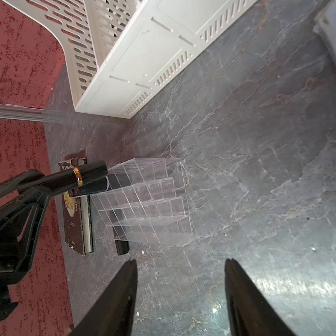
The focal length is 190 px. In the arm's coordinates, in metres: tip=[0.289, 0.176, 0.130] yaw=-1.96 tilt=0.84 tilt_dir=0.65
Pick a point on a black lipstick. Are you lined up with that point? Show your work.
Black lipstick: pixel (89, 174)
Where the gripper would land if lowered vertically: (266, 214)
Error right in the image ~ -0.145 m
Error up in the image ~ 0.031 m
Image right, in the arm's axes = (cos(yaw), sin(yaw)) = (cos(-1.96), sin(-1.96)) = (-0.379, -0.925)
Image up, in the arm's axes = (-sin(yaw), cos(yaw)) = (0.925, -0.379)
Move = error right * image right + error up * image up = -0.145 * (-0.379, -0.925) + 0.031 * (0.925, -0.379) = (0.084, 0.122) m
New position = tip + move = (0.289, 0.176) + (0.084, 0.122) = (0.373, 0.298) m
Length of the move = sqrt(0.084**2 + 0.122**2) = 0.148 m
Lined up (within 0.02 m)? 0.148 >= 0.02, so no
